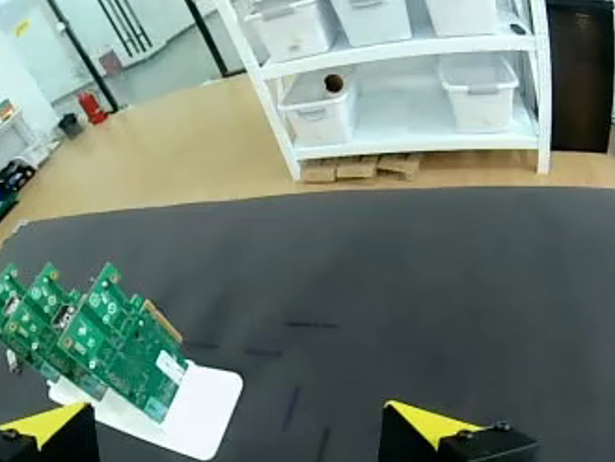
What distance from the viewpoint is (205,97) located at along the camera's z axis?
320.0 centimetres

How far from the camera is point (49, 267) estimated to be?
252 mm

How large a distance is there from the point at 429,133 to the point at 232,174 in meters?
1.078

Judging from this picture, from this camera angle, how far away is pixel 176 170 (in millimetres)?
2356

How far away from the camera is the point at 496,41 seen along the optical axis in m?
1.127

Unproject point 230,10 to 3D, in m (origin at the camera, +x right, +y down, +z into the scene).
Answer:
(-0.263, -0.855, 1.318)

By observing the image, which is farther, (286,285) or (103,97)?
(103,97)

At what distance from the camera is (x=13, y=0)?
314.5cm

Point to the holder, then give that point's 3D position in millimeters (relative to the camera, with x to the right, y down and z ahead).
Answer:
(200,408), at (-86, 146, 291)

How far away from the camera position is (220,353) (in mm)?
333

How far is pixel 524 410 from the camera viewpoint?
0.222m

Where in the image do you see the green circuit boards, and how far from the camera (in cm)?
[82,328], 20.5 cm

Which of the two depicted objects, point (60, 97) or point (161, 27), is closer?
point (161, 27)

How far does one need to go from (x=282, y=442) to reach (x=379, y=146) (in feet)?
4.754

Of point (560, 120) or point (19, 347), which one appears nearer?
point (19, 347)

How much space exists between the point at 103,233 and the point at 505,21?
150.8 cm

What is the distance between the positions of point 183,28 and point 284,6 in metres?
2.456

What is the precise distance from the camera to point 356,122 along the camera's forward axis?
1.719 m

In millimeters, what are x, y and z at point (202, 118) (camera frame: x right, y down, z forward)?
(-788, -886, 2883)
